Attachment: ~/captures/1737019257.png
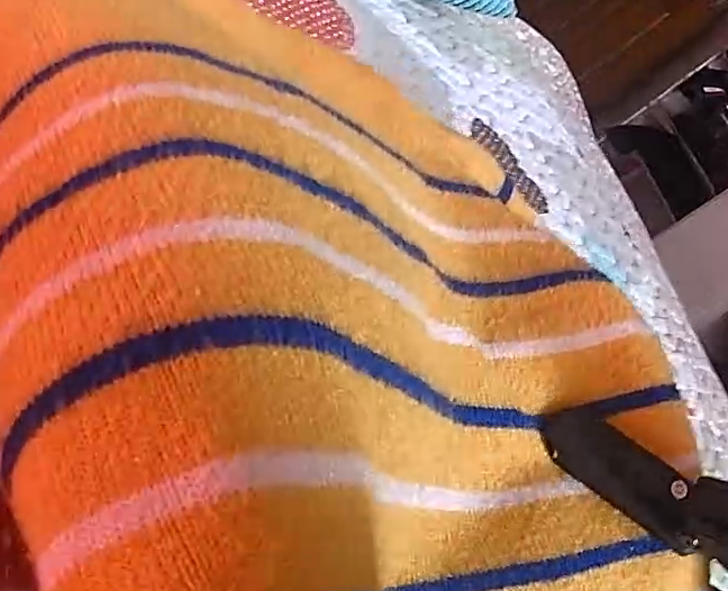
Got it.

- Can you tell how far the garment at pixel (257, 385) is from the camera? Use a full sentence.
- The garment at pixel (257, 385) lies at roughly 4 inches from the camera.
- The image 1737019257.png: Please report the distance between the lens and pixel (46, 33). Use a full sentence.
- The z-distance from the camera to pixel (46, 33) is 6 inches.
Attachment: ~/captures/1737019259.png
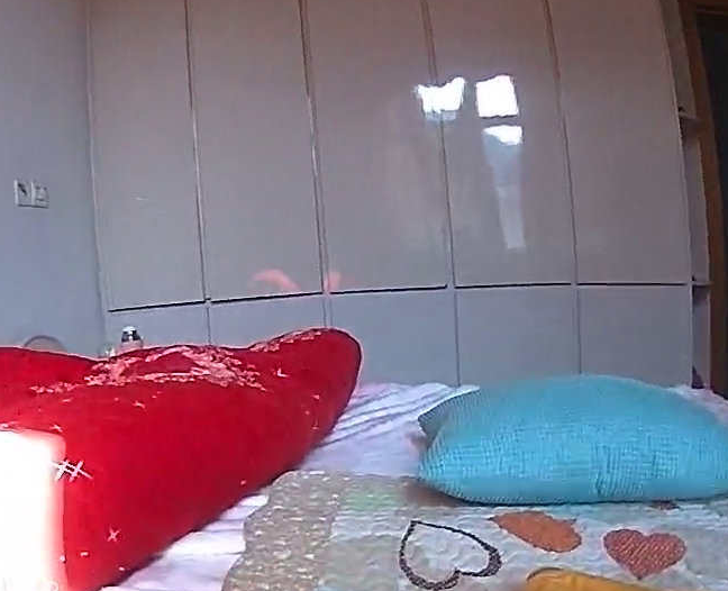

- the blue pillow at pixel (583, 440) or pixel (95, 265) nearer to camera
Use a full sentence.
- Comparing the blue pillow at pixel (583, 440) and pixel (95, 265), the smaller distance from the camera belongs to the blue pillow at pixel (583, 440).
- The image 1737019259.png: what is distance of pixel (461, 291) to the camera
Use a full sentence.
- From the lens, pixel (461, 291) is about 91 inches away.
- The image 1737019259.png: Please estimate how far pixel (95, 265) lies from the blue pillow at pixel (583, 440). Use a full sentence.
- Taking depth into account, pixel (95, 265) and the blue pillow at pixel (583, 440) are 84 inches apart.
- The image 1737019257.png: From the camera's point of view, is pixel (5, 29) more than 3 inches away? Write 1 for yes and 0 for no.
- 1
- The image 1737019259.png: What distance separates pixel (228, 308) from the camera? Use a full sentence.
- The camera is separated from pixel (228, 308) by 96 inches.
